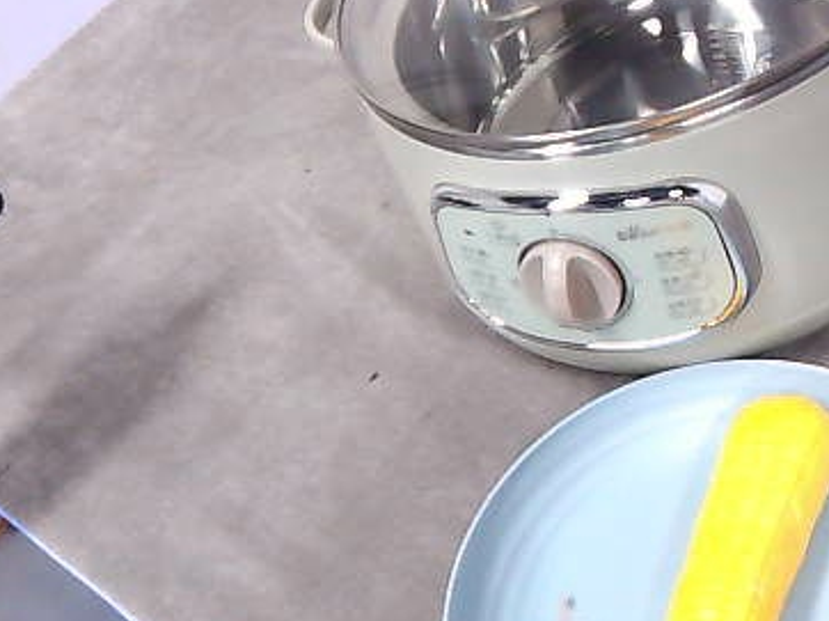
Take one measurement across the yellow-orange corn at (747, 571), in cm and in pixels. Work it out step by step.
True span: about 3.6 cm
Edge pixels: (688, 550), (790, 586)
Span in the image = sqrt((790 - 688)^2 + (586 - 550)^2) = 108 px
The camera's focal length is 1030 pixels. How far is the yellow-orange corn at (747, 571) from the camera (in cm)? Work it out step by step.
Distance from the camera = focal length * true span / span in the image = 1030 * 3.6 / 108 = 34.3 cm
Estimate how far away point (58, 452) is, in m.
0.535
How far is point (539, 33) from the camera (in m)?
0.485
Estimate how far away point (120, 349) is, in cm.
56.8
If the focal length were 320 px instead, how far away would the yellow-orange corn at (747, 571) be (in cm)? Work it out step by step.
Distance from the camera = focal length * true span / span in the image = 320 * 3.6 / 108 = 10.7 cm
